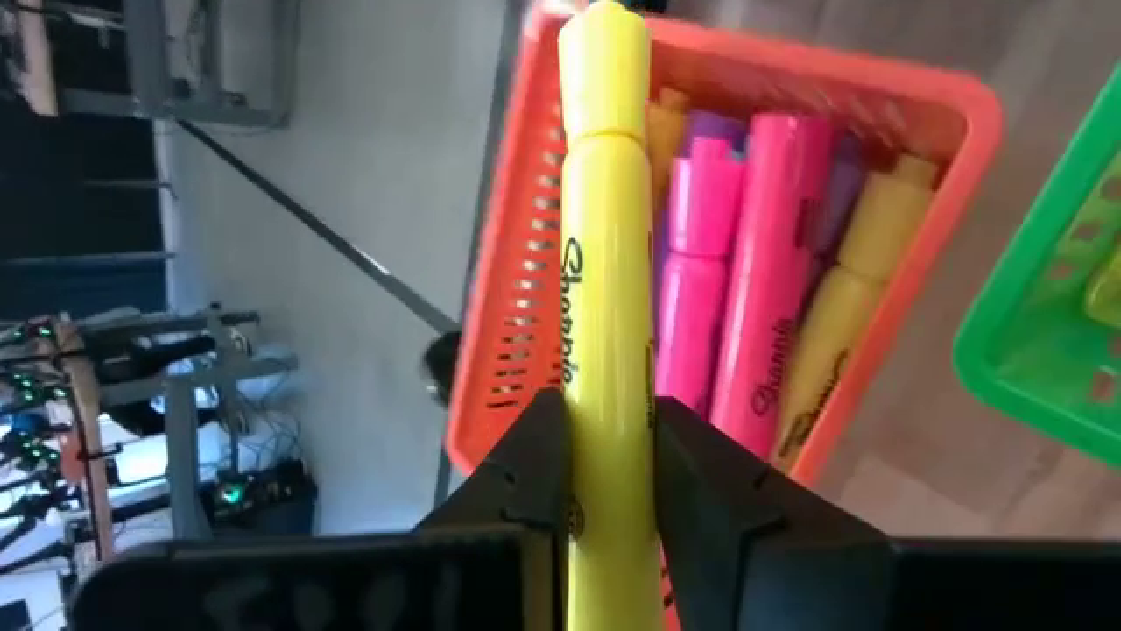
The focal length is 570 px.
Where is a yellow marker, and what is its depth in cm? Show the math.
Location: (606, 262)
Endpoints: (563, 316), (651, 315)
Span in the image = sqrt((651 - 563)**2 + (316 - 315)**2) = 88 px
Physical span ~ 1.5 cm
Distance = focal length * physical span / span in the image = 570 * 1.5 / 88 = 9.7 cm
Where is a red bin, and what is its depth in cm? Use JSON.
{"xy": [508, 333], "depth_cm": 19.4}
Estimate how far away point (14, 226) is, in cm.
340.6
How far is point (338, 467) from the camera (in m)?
2.535
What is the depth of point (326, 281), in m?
2.346
